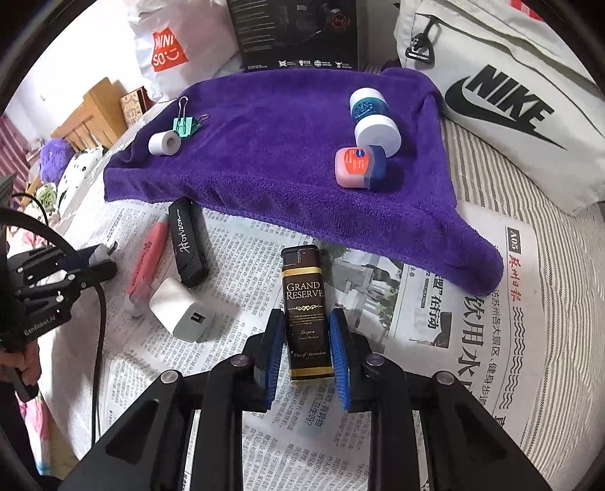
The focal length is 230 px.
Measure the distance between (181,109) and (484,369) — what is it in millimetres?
384

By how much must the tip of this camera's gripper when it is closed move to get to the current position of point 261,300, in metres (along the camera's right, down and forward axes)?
(-0.029, -0.011, 0.007)

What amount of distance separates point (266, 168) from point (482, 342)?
0.20 meters

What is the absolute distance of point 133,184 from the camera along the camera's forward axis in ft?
0.58

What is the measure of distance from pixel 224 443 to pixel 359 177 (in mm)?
154

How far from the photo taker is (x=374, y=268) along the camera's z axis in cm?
13.7

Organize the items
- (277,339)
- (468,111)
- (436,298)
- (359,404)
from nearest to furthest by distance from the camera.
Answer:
(359,404) < (277,339) < (436,298) < (468,111)

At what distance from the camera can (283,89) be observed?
23.9 cm

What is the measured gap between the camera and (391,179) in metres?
0.16

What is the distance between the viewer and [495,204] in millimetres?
148

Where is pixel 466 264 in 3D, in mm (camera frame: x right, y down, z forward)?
(88, 4, 108)

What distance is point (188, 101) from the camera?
25.1 cm

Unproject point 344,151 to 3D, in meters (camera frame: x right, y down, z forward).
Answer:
(0.026, -0.076, 0.153)

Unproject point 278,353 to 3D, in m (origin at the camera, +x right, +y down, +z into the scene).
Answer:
(-0.013, 0.042, 0.097)

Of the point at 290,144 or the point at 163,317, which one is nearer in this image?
the point at 163,317

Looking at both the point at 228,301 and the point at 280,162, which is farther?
the point at 280,162

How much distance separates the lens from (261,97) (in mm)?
248

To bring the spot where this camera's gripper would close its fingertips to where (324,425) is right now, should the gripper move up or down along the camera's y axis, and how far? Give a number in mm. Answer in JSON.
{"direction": "down", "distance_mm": 49}

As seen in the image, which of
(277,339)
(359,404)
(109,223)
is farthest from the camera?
(109,223)

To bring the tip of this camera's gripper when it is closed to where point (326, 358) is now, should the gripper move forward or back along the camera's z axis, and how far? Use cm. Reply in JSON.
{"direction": "back", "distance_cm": 2.1}

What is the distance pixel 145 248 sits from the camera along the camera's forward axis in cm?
15.2

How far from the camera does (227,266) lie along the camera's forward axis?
0.15m

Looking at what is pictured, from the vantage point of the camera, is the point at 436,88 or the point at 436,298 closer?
the point at 436,298

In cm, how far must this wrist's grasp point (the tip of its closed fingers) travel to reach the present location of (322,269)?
3.3

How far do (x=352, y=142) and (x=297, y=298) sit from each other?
14.5 cm

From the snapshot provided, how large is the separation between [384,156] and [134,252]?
0.721ft

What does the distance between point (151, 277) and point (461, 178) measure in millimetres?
267
